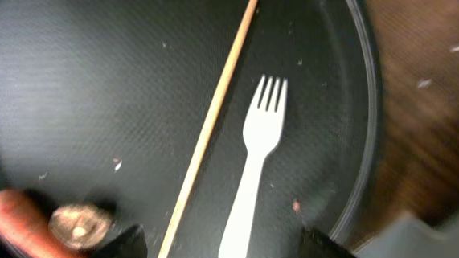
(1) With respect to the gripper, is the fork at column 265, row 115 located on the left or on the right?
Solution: right
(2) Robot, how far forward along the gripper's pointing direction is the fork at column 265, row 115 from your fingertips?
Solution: 11.2 cm
